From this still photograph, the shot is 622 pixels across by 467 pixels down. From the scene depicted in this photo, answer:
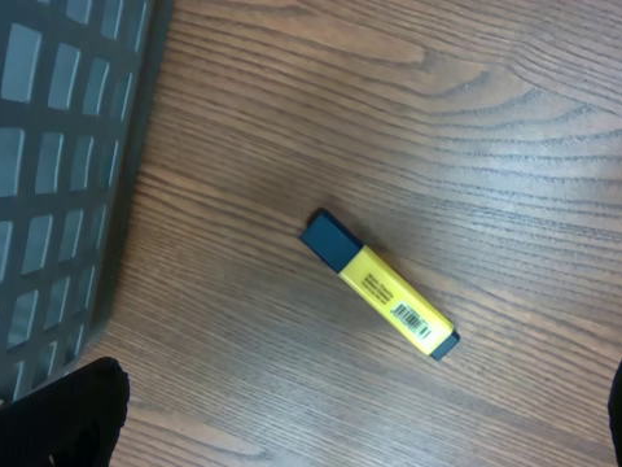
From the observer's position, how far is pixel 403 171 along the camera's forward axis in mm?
254

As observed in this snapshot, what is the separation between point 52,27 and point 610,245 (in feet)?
0.979

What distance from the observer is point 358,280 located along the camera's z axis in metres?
0.251

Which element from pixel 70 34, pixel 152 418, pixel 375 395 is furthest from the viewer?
pixel 152 418

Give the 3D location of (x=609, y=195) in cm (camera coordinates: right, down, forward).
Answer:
(17.7, -2.3, 23.3)

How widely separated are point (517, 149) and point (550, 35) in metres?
0.066

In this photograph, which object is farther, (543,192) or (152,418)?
(152,418)

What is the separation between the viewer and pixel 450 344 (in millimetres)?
251

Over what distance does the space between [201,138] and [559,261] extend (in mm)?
236

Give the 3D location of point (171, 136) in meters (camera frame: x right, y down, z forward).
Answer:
(-0.088, -0.062, 0.279)

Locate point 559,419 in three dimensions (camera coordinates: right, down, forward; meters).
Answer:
(0.160, 0.120, 0.255)

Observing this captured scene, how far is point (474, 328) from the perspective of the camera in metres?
0.258

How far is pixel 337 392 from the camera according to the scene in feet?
0.921

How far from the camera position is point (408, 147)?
252 millimetres

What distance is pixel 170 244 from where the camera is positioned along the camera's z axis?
0.289m

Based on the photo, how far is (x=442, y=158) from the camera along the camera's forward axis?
24.9cm

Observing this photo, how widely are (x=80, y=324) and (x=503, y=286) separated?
0.251 metres

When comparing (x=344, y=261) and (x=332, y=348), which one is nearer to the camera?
(x=344, y=261)

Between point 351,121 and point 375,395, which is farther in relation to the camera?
point 375,395

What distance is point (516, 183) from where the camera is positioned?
242 millimetres

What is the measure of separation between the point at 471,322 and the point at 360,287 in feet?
0.247

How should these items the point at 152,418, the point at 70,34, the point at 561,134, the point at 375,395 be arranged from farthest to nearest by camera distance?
the point at 152,418, the point at 375,395, the point at 561,134, the point at 70,34

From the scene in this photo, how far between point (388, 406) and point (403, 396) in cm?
1.3
